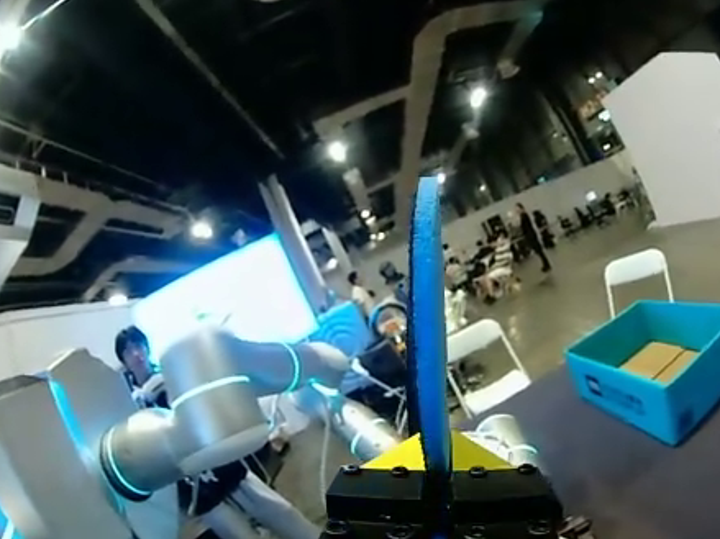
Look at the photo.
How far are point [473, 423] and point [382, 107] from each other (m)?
5.999 m
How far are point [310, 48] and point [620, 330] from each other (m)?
5.236 m
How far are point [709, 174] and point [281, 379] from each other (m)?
5.756 m
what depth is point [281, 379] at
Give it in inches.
22.4 in
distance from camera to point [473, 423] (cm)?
92.1 cm
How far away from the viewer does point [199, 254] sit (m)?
6.235 m
